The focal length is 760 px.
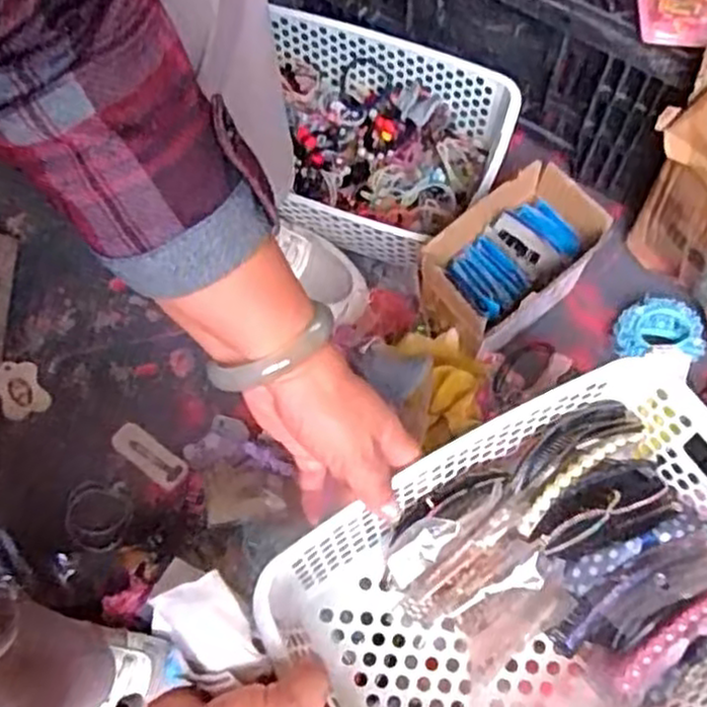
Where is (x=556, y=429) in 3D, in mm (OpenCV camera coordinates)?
(135, 51, 504)

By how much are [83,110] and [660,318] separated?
0.562 m

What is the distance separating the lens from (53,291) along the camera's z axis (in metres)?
0.759

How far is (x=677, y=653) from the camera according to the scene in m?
0.451

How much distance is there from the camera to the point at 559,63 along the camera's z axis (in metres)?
0.671

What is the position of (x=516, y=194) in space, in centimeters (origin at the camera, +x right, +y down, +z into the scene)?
(13.8, -13.4, 64.0)

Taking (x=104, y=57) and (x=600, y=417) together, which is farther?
(x=600, y=417)

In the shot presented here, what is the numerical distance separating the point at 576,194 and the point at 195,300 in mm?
387

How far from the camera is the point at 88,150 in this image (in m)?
0.326

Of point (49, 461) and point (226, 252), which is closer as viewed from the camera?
point (226, 252)

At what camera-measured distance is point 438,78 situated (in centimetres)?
74.6

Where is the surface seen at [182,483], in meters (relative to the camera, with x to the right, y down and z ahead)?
(-0.153, 0.116, 0.676)

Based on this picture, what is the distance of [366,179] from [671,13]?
29.7 centimetres

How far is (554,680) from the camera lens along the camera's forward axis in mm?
495

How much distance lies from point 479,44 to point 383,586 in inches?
20.19

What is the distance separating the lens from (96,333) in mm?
740

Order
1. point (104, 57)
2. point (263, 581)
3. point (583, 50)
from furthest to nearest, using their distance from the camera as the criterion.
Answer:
point (583, 50), point (263, 581), point (104, 57)

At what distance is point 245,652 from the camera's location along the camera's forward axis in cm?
39.2

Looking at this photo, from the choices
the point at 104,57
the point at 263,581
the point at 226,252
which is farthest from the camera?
the point at 263,581

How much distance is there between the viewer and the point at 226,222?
0.363 meters

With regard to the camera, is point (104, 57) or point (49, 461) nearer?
point (104, 57)

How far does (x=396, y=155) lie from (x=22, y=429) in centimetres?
43.5

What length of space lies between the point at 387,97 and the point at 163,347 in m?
0.344
